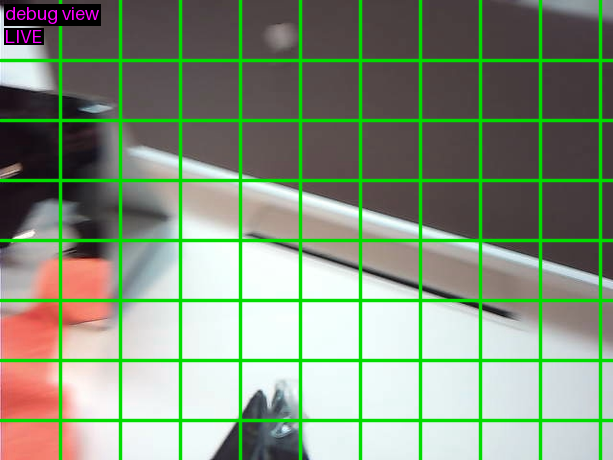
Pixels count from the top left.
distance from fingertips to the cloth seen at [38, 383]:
13.4 in.
